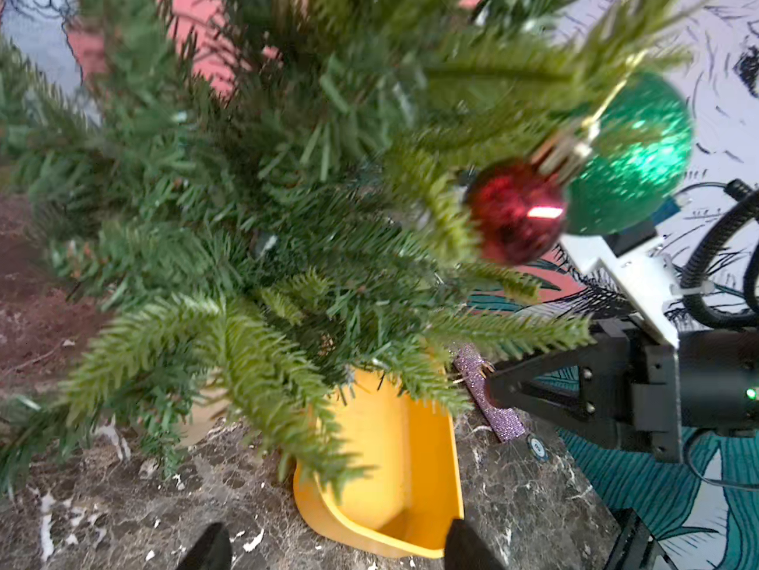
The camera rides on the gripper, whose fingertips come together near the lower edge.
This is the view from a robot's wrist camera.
Estimate the left/right move needed to align the gripper with the red ball @ column 518, row 205. Give it in inches.
right by 1.9 inches
The glittery green ball @ column 623, row 186 sits on which side of the fingers, left or right?
right
How far does the camera sit from the red ball @ column 518, row 205? Give it in inches.
4.0 inches
How far must the jaws travel forward to reach the level of the glittery green ball @ column 623, row 186? Give it in inches.
3.1 inches
Up or down in the image to point at the glittery green ball @ column 623, row 186?
up
